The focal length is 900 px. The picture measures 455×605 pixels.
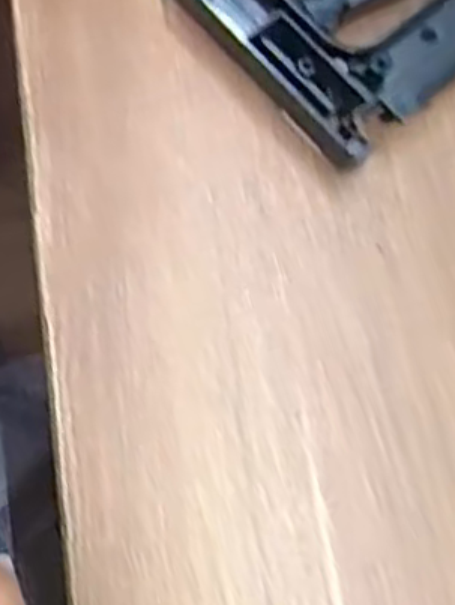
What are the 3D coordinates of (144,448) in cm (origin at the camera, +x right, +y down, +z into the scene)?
(-1.9, 3.3, 21.0)

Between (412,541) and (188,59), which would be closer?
(412,541)

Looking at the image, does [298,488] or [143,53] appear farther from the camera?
[143,53]

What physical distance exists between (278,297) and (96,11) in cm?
9.2

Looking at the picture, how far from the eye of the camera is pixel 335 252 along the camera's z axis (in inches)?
8.97

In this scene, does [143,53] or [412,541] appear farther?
[143,53]

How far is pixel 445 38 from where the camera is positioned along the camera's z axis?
0.761 feet

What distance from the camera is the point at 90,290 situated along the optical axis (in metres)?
0.218

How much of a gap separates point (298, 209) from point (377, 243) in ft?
0.070

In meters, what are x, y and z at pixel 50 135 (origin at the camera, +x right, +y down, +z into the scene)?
(-0.045, -0.043, 0.225)

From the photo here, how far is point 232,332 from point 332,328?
0.025m

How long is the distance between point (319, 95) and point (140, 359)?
8.2 cm

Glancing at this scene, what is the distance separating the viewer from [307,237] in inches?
8.97

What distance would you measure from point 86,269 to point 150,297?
0.017 meters

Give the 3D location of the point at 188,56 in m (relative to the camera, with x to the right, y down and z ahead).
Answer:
(-0.010, -0.066, 0.236)

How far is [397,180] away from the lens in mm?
233

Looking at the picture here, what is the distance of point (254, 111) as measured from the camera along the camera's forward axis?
234mm

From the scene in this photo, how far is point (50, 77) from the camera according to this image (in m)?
0.229

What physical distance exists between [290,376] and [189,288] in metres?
0.032

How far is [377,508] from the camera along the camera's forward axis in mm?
213

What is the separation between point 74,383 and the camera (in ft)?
0.695
